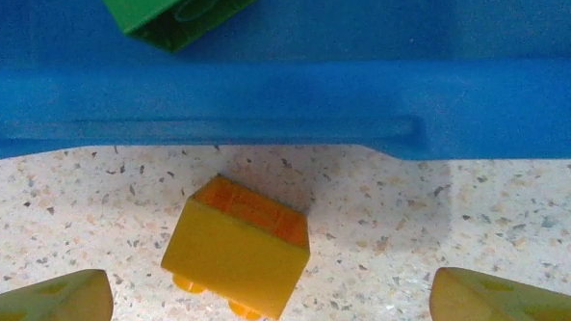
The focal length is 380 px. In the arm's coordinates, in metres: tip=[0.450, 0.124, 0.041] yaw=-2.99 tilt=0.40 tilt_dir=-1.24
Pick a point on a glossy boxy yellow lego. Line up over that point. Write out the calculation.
Glossy boxy yellow lego: at (236, 246)
Going straight down, the gripper lands at: (269, 288)
Error right in the picture ≈ -0.007 m
Error up in the picture ≈ 0.012 m
Picture right, in the arm's axes = (cos(yaw), sin(yaw)) = (cos(-2.99), sin(-2.99)) = (-0.989, -0.151)
Picture up, in the arm's axes = (-sin(yaw), cos(yaw)) = (0.151, -0.989)
Move = error right · picture right + error up · picture up = -0.007 · (-0.989, -0.151) + 0.012 · (0.151, -0.989) = (0.009, -0.011) m
Goal = tip + move = (0.450, 0.124) + (0.009, -0.011) = (0.459, 0.113) m
Length of the move = √(0.009² + (-0.011)²) = 0.014 m
Lined up before the move (within 0.02 m)? 0.014 < 0.02, so yes
